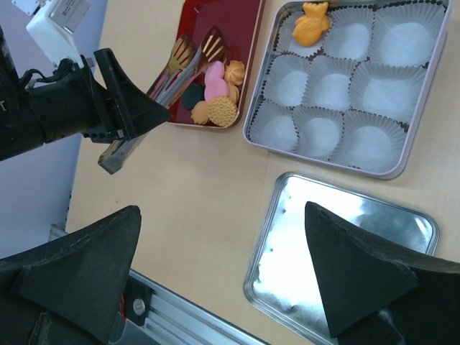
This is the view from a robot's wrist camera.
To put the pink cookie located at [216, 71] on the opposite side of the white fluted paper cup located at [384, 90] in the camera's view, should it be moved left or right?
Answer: Right
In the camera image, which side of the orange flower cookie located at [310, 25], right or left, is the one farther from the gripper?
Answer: Right
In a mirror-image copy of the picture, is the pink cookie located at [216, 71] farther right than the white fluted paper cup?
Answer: Yes
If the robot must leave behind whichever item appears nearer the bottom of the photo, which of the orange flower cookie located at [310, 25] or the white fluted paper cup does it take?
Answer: The orange flower cookie
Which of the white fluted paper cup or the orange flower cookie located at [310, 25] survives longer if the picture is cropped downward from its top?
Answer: The white fluted paper cup
